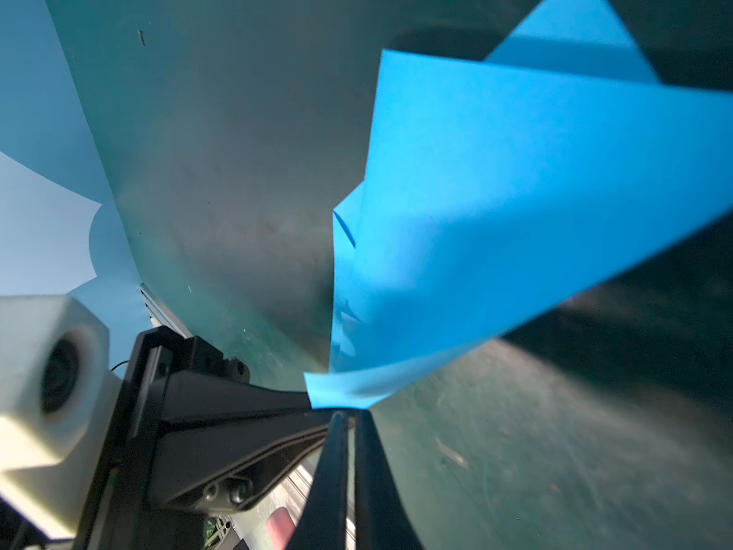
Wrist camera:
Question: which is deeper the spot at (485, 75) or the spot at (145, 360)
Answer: The spot at (145, 360)

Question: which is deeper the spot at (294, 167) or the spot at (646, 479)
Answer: The spot at (294, 167)

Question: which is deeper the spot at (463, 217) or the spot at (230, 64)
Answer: The spot at (230, 64)

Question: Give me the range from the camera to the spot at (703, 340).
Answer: 7.5 centimeters

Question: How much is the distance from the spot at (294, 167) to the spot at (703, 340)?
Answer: 14.3 centimeters

